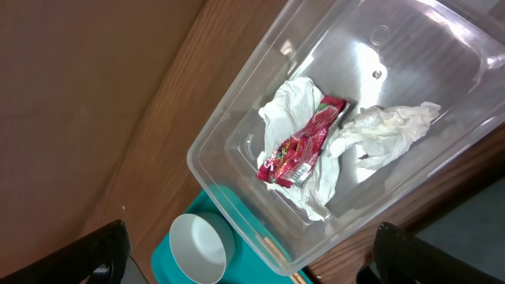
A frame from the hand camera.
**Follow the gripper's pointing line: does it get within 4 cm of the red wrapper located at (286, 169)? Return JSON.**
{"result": false}

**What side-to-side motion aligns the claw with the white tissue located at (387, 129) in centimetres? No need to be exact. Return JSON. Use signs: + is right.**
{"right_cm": 14}

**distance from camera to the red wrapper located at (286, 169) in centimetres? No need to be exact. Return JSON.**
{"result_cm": 31}

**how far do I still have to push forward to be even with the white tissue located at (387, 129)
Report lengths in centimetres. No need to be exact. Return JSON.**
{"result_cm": 18}

